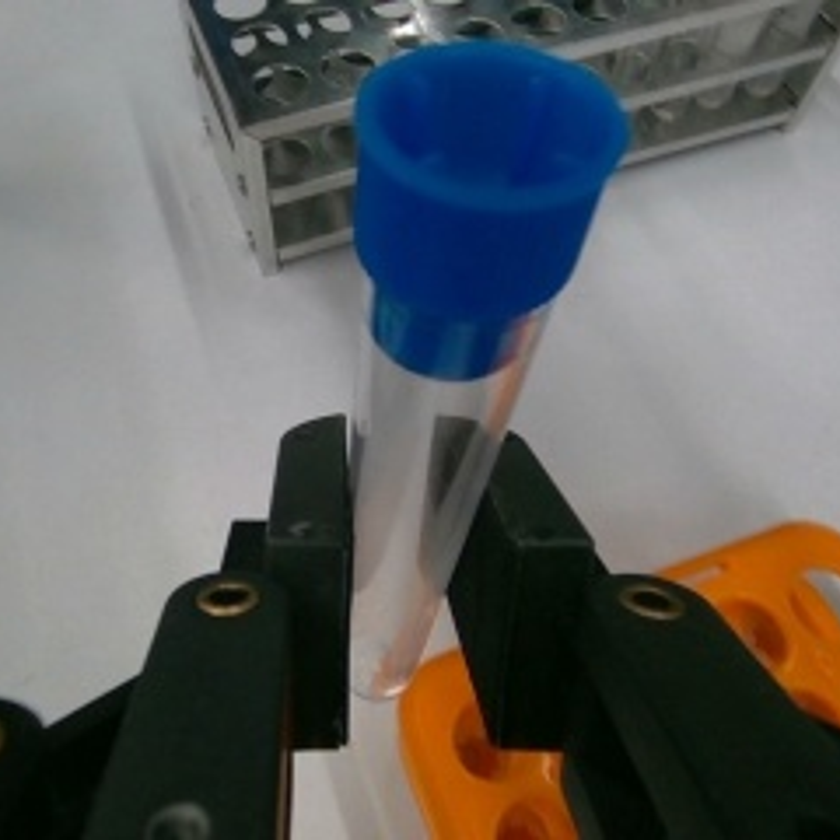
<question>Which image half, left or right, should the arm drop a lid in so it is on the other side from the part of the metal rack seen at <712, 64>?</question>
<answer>Left</answer>
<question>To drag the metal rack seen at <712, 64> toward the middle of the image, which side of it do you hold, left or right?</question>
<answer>Left</answer>
